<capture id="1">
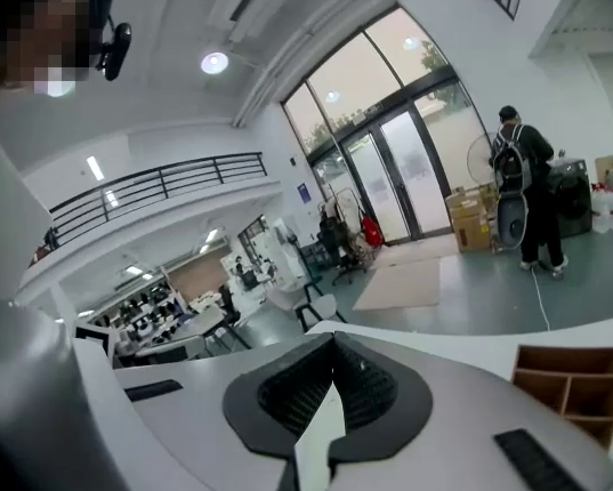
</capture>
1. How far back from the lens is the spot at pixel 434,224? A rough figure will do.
The spot at pixel 434,224 sits 9 feet from the camera.
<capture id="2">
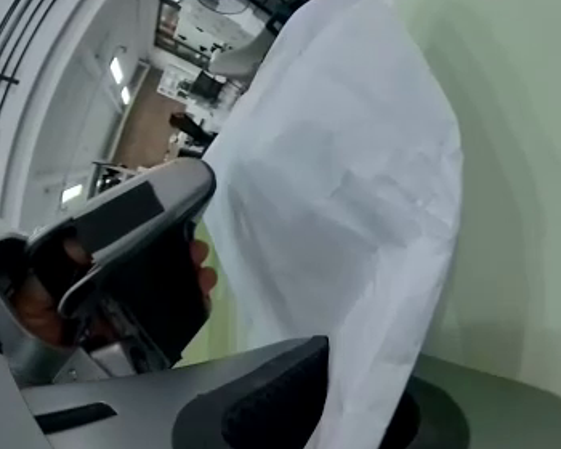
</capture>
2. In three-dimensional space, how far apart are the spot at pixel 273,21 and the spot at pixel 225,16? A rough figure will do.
The spot at pixel 225,16 lies at a distance from the spot at pixel 273,21 of about 11 feet.
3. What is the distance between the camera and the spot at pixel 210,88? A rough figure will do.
The estimated depth of the spot at pixel 210,88 from the camera is 16 feet.
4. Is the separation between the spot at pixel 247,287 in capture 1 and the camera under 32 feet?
Yes
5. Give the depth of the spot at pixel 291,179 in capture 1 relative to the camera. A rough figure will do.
Looking through the camera, the spot at pixel 291,179 in capture 1 is about 14 feet away.
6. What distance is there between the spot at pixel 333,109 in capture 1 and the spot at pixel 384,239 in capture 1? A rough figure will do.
A string stretched from the spot at pixel 333,109 in capture 1 to the spot at pixel 384,239 in capture 1 would measure 10 feet.
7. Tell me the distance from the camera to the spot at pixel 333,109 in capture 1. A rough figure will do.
The camera is separated from the spot at pixel 333,109 in capture 1 by 10 feet.
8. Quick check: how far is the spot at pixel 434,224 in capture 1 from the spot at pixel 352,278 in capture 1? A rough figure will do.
The straight-line distance between the spot at pixel 434,224 in capture 1 and the spot at pixel 352,278 in capture 1 is 6 feet.
